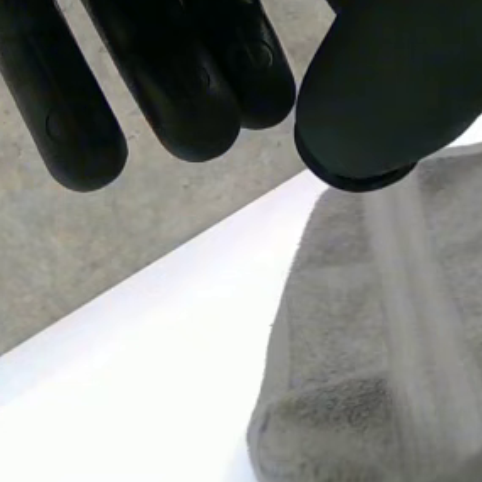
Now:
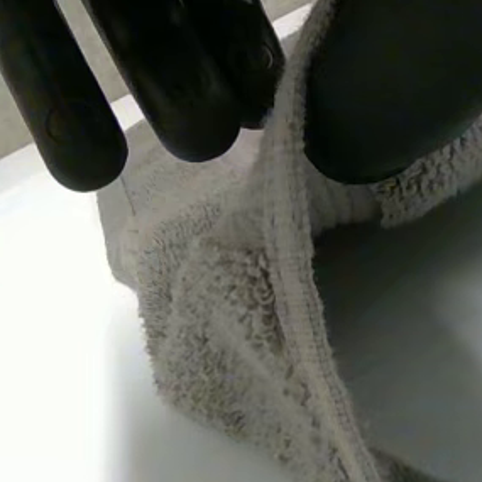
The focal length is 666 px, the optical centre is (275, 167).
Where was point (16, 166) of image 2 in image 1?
out of view
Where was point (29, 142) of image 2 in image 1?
out of view
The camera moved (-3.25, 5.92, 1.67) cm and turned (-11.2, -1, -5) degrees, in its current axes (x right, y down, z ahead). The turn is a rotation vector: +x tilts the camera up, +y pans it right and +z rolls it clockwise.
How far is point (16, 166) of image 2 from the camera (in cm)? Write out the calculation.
Same point in image 1: out of view, so can't triangulate
Estimated depth ≈ 59.6 cm
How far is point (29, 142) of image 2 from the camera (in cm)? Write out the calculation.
Same point in image 1: out of view, so can't triangulate
Estimated depth ≈ 66.0 cm
